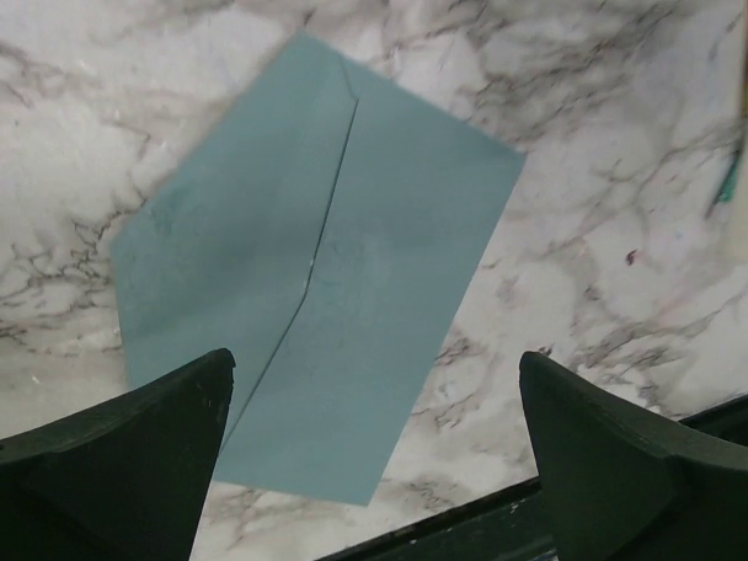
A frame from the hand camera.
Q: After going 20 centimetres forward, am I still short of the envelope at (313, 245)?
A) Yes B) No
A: B
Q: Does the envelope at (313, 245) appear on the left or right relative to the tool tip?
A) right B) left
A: B
